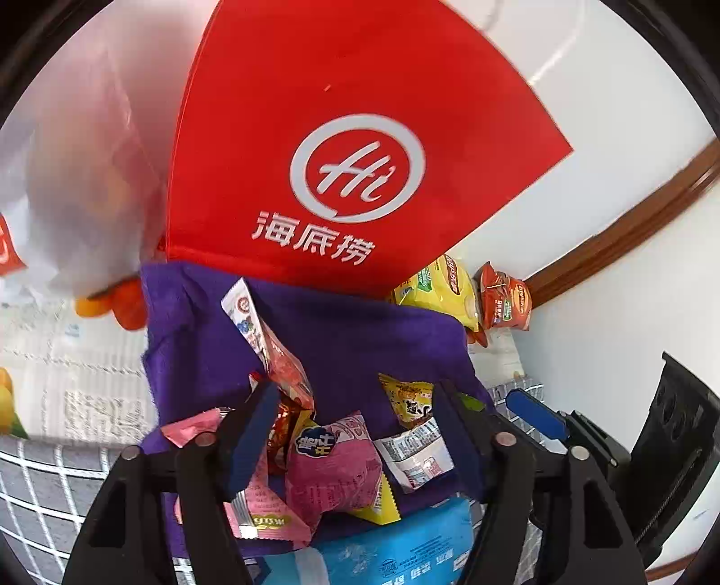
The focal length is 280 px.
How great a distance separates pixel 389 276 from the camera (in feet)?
0.853

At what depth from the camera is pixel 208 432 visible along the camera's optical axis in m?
0.073

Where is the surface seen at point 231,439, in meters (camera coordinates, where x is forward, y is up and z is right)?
(0.072, -0.039, -0.038)

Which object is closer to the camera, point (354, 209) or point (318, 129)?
point (318, 129)

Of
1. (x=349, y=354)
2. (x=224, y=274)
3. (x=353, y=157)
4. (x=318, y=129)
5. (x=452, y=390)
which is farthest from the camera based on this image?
(x=349, y=354)

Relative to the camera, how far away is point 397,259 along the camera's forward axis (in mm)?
239

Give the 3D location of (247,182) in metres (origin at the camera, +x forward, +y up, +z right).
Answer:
(0.146, 0.079, -0.065)

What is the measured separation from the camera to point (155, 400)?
144 mm

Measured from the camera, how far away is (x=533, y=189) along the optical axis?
31.2 centimetres

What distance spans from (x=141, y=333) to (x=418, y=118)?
251mm

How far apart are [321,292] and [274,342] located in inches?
2.63

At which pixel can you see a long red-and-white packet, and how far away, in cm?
[265,341], 20.6 cm

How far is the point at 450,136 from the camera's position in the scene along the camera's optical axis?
0.133m

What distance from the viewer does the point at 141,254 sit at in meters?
0.179

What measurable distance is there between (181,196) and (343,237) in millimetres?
122

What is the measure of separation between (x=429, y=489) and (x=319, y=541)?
0.432 ft

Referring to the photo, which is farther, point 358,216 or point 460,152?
point 358,216

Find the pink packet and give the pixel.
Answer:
(333, 463)

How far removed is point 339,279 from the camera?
0.824 feet
